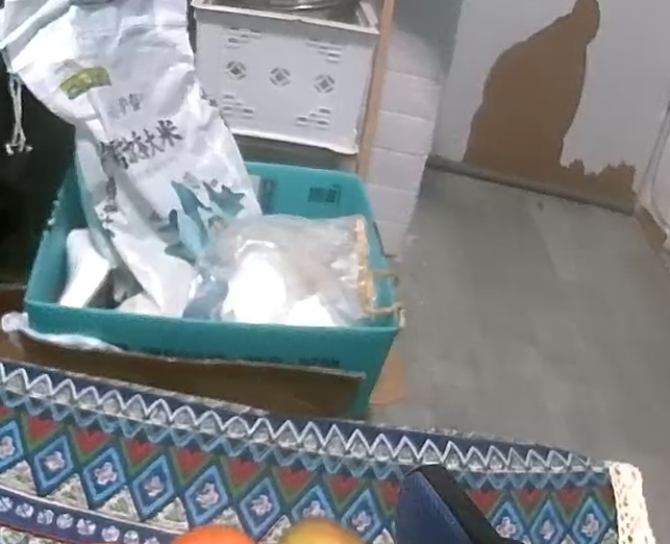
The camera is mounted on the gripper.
**Question:** depth from camera for the point at [443, 279]
(in metres)
**Answer:** 1.3

**Question:** Give me the range from the camera to the point at [563, 416]. (in metres)
**Answer:** 1.1

**Question:** What's the range from the camera to the point at [253, 486]? (in metres)
**Answer:** 0.4

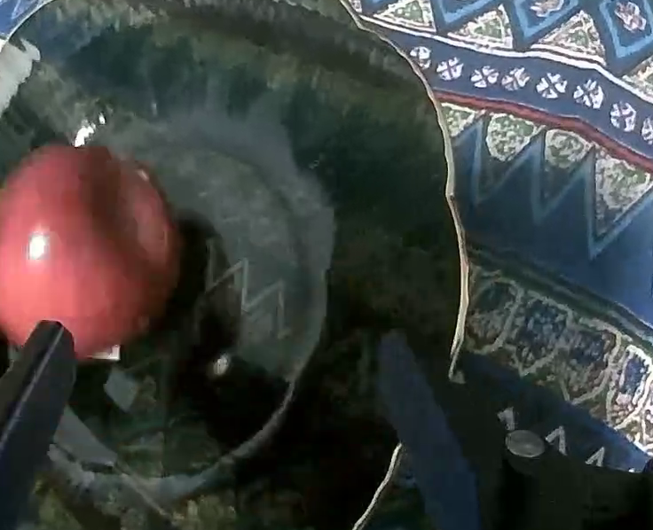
**Question:** depth from camera for the point at [186, 347]
(in metres)
**Answer:** 0.2

**Question:** Give me the range from the camera to the point at [190, 258]. (in metres)
**Answer:** 0.2

